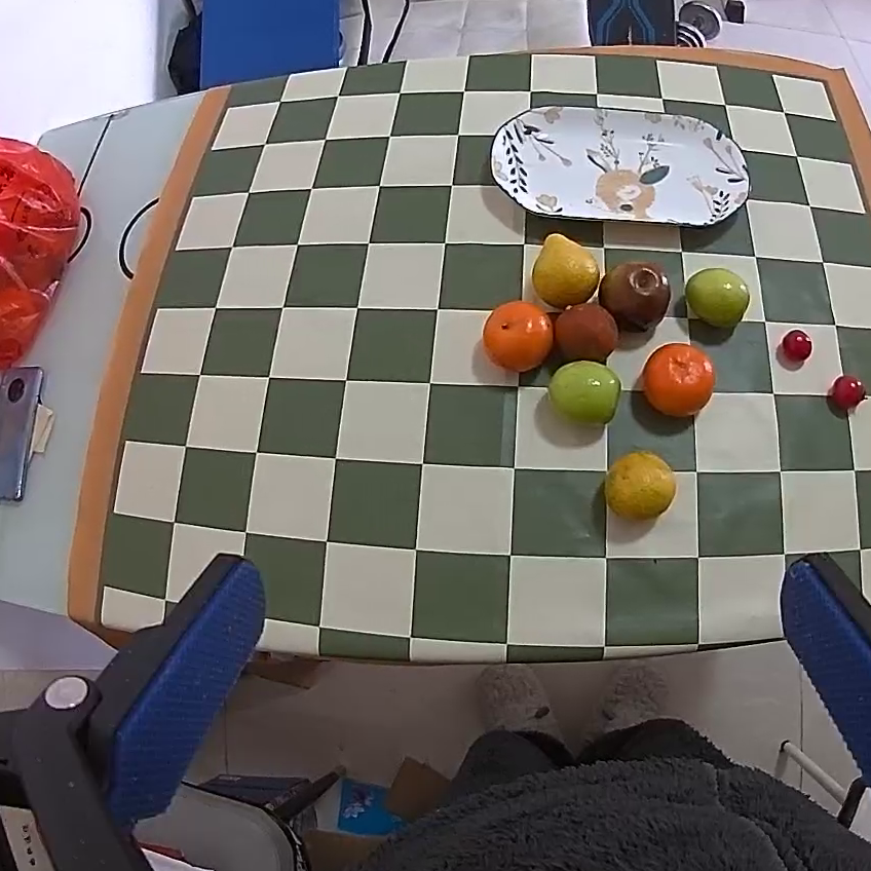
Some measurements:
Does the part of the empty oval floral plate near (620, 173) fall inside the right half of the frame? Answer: yes
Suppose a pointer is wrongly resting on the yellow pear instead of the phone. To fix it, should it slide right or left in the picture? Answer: left
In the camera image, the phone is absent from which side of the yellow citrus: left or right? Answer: right
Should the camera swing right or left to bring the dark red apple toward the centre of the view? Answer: right
